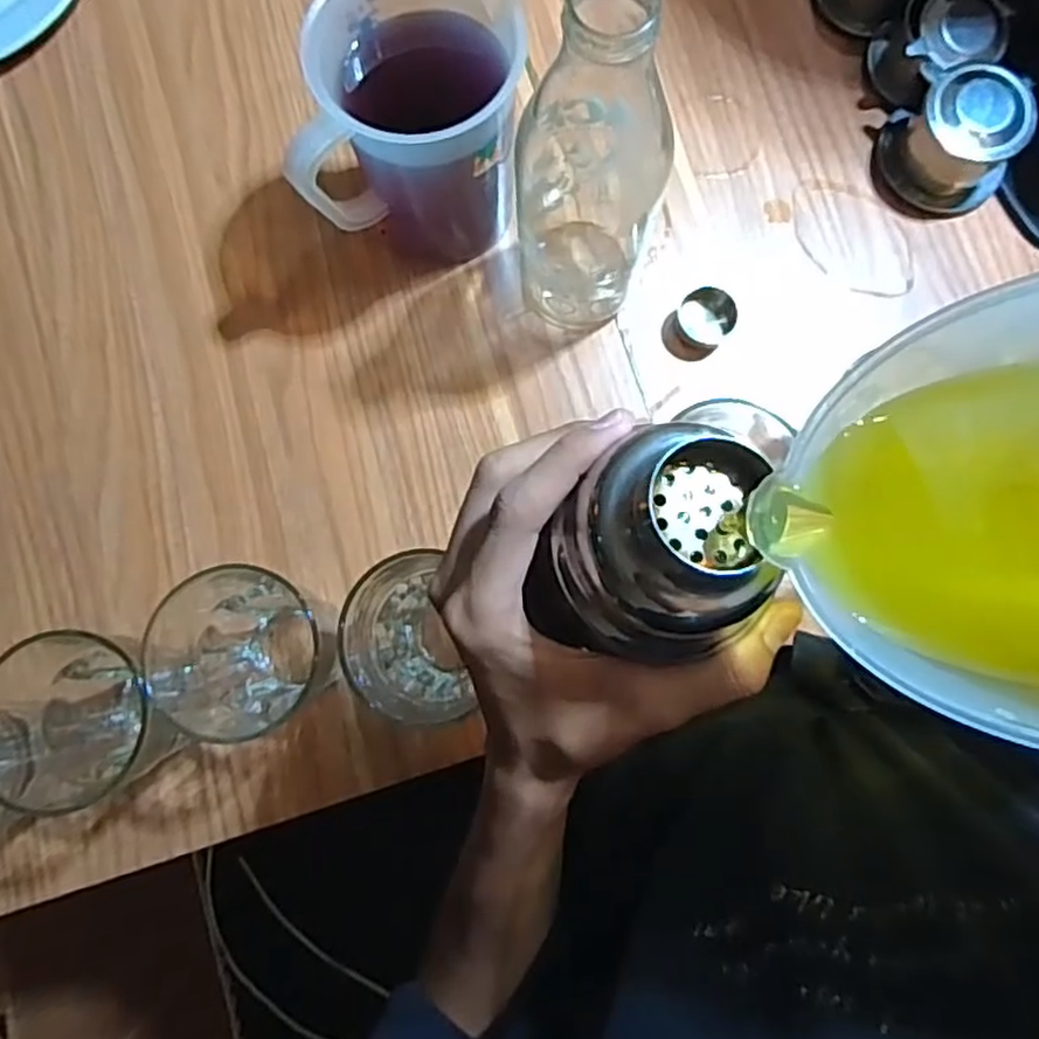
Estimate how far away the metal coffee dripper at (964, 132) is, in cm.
55.1
